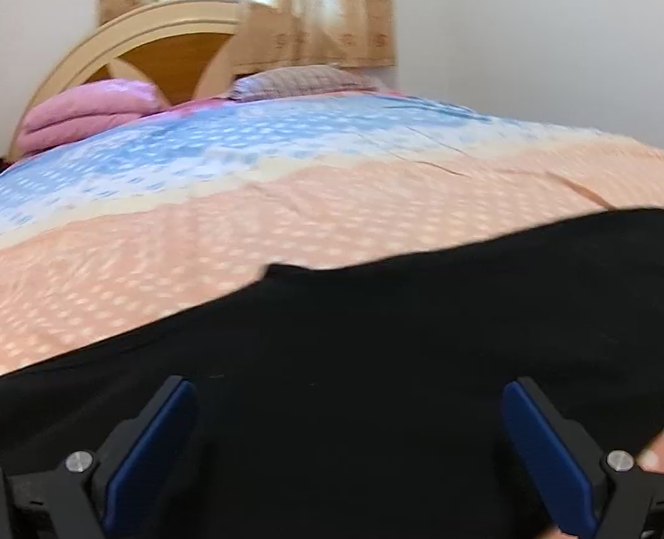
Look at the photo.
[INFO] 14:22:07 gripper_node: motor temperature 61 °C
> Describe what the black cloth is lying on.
The black cloth is lying on the bed.
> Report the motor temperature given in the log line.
The logged motor temperature is 61 °C.
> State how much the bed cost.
Can't tell from the photo.
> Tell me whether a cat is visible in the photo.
No, there is no cat visible in the photo.
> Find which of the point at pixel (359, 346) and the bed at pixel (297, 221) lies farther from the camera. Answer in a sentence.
For the point at pixel (359, 346) versus the bed at pixel (297, 221), the deeper object is the bed.
